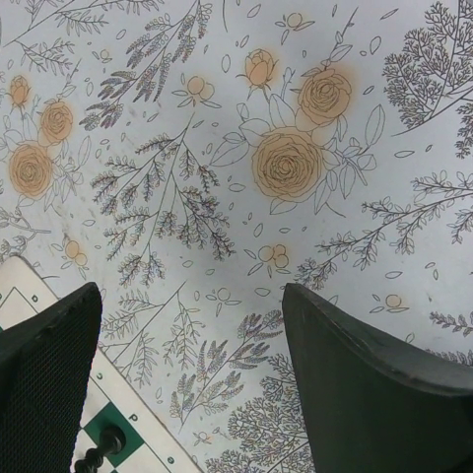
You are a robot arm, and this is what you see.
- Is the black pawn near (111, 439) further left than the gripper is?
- Yes
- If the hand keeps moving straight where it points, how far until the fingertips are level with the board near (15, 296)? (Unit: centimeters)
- 9.3 centimeters
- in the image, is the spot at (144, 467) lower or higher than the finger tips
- Lower
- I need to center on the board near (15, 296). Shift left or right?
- Left
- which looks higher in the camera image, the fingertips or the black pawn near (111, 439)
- The fingertips
